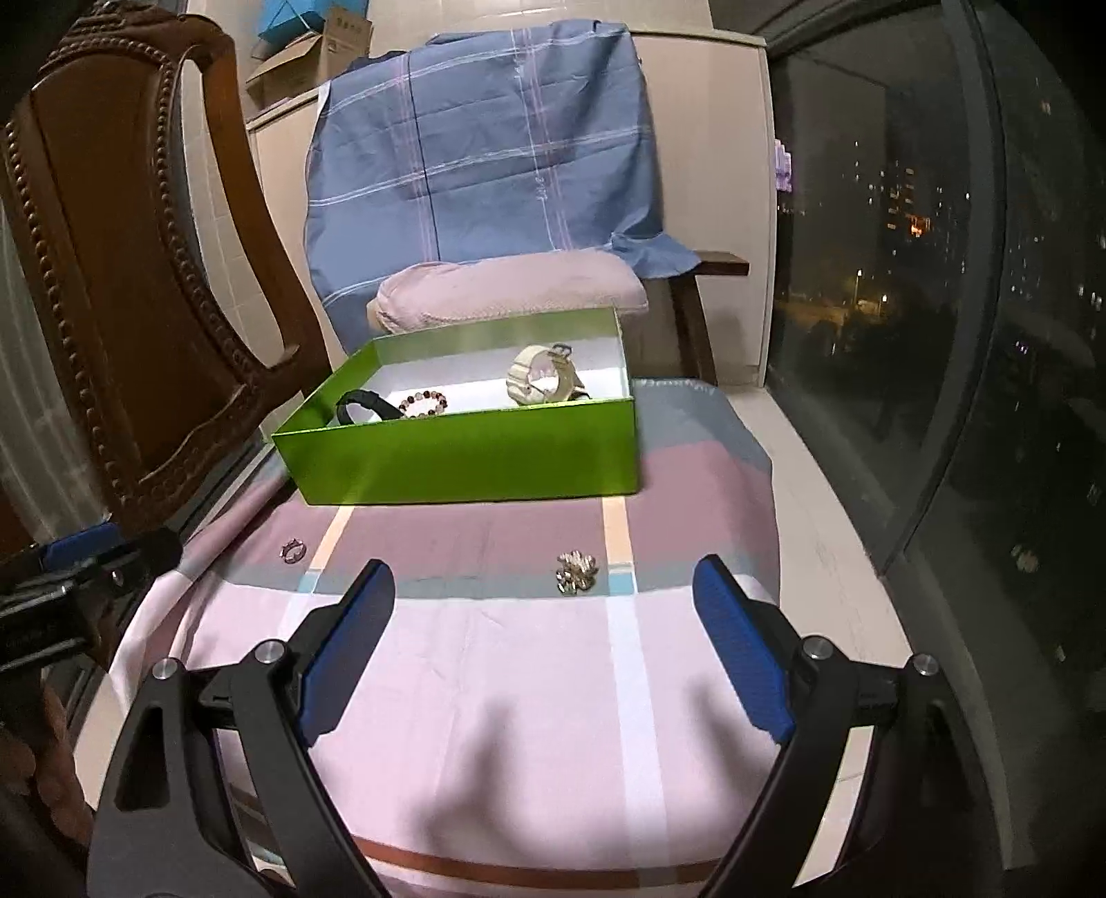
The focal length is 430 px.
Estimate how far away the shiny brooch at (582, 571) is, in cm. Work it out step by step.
Real span ≈ 2.4 cm
Edge pixels: (556, 576), (598, 569)
Span in pixels = √((598 - 556)² + (576 - 569)²) = 43 px
Depth = focal length × real span / span in pixels = 430 × 2.4 / 43 = 24.0 cm
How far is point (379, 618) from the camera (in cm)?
10.2
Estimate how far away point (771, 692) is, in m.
0.064
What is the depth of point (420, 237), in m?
0.961
